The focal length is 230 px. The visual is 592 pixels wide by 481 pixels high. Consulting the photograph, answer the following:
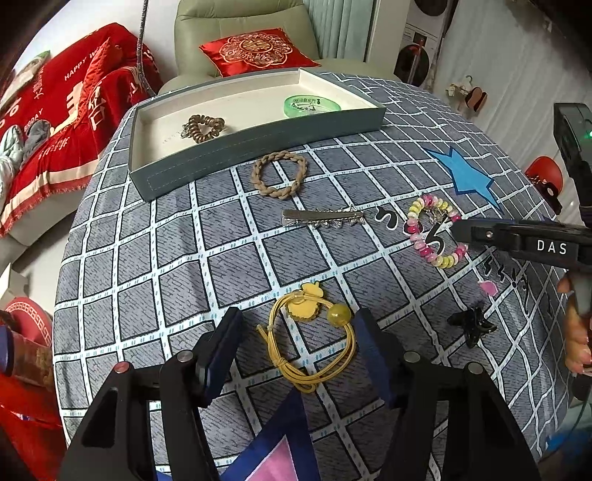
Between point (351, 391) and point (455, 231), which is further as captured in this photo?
point (455, 231)

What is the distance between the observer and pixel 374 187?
191mm

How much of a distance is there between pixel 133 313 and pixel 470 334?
228mm

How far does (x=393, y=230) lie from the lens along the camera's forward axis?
16.7 cm

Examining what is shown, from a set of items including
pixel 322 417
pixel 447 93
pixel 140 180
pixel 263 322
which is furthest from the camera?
pixel 447 93

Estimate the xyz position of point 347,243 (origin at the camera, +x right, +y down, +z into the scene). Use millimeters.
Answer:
(34, -7, 157)

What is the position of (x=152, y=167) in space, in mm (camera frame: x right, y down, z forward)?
(-117, -68, 146)

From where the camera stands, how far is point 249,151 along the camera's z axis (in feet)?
0.63

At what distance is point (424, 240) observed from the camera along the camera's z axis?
163mm

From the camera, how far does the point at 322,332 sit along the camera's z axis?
123mm

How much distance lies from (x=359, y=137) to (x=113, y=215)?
27.7cm

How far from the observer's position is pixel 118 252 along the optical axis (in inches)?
5.58

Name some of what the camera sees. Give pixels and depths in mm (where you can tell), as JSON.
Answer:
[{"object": "brown coil tie", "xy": [201, 128]}, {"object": "silver hair clip", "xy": [322, 217], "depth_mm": 158}, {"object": "red cushion", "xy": [256, 50]}, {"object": "green bangle", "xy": [311, 103]}, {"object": "braided brown tie", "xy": [279, 175]}, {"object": "yellow hair tie", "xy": [311, 333]}]

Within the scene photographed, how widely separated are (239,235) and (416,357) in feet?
0.42

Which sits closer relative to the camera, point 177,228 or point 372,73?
point 177,228

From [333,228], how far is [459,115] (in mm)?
567

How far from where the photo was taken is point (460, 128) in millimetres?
334

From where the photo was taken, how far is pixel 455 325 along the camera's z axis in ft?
0.41
